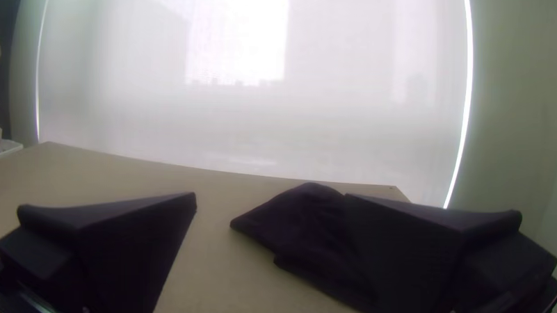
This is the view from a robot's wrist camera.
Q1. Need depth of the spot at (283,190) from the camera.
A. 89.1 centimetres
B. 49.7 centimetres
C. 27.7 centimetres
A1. B.

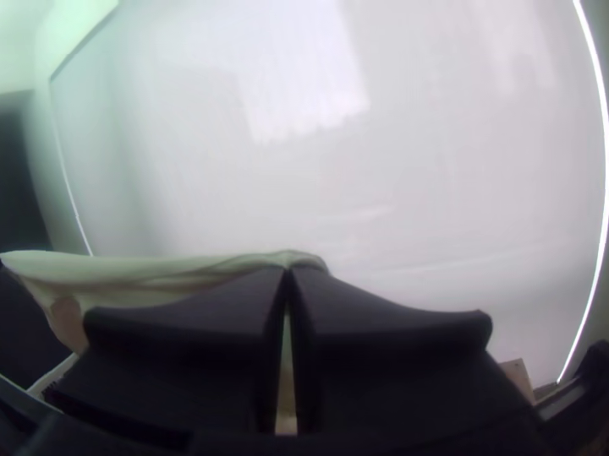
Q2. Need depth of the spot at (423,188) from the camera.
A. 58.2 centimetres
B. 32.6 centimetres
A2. A.

